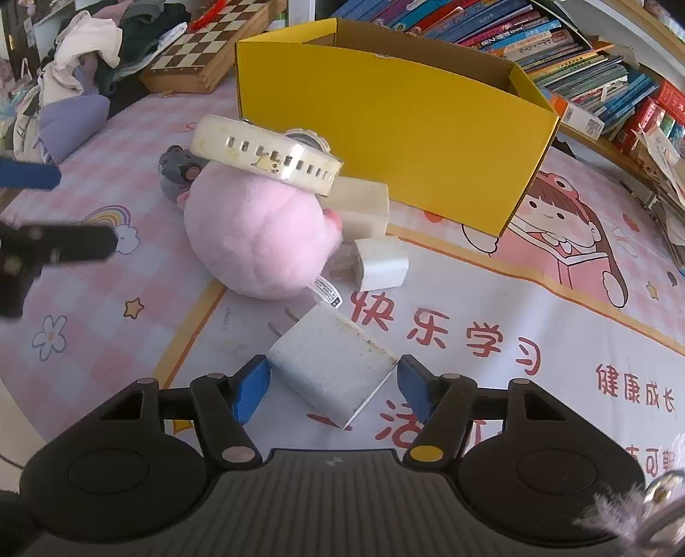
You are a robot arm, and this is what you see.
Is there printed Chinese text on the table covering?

Yes, the table covering bears printed Chinese characters.

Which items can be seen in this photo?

Plush toy, white blocks, yellow box, books, checkered board, clothes, gripper

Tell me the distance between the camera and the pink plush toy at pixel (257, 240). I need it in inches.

5.5 in

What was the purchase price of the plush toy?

The photo cannot show its price.

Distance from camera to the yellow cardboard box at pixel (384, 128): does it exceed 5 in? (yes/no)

yes

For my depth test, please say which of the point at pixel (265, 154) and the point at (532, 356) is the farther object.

the point at (532, 356)

